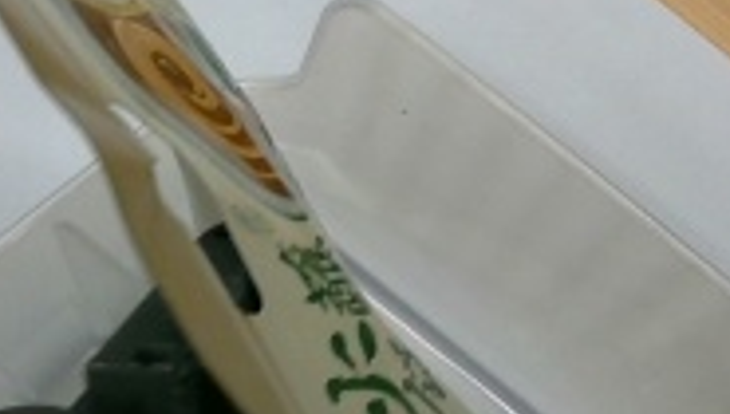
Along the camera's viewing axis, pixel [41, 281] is 7.8 inches out.
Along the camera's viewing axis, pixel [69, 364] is 8.7 inches out.
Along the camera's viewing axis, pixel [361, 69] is 7.1 inches out.
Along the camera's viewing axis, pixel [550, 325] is 7.7 inches out.
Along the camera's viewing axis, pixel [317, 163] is 8.1 inches out.
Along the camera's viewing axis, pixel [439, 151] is 7.2 inches out.
